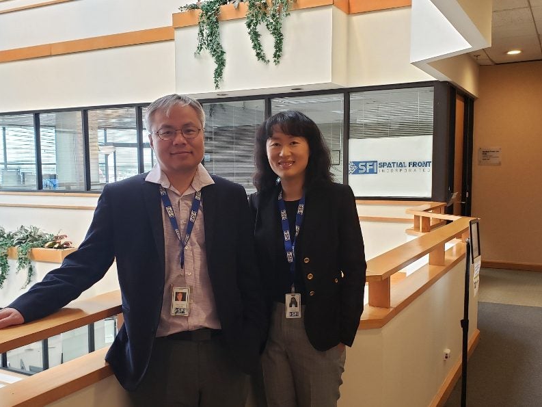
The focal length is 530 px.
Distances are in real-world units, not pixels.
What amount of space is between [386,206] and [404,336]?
14.4 ft

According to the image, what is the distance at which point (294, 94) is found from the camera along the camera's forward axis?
24.7ft

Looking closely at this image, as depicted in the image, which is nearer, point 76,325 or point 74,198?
point 76,325

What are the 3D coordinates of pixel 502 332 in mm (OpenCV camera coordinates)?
(2226, 1241, 5165)

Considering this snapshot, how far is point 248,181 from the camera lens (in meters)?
8.10

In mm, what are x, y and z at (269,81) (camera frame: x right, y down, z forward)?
(-19, -1644, 7204)

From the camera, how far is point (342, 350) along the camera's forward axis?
6.54ft

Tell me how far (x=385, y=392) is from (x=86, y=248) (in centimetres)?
166

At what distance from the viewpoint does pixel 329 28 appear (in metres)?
6.72

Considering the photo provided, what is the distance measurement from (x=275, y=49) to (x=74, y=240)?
5.19 m

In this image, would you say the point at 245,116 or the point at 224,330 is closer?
the point at 224,330

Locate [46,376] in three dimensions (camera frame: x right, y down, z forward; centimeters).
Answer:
(-68, 52, 160)

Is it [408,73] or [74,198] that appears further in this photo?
[74,198]

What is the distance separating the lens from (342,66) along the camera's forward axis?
7005mm

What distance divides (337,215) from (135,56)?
7.53 metres

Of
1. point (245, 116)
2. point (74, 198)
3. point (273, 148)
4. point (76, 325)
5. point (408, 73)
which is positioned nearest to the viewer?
point (76, 325)

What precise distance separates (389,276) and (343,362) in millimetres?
683

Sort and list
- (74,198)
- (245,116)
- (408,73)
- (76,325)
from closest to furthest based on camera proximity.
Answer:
(76,325), (408,73), (245,116), (74,198)

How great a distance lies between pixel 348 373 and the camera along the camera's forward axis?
2.52 meters

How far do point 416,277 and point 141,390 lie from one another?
7.09 feet

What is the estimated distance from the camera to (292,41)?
6998 mm

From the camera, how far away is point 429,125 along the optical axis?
6813 millimetres

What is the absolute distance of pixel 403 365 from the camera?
285 cm
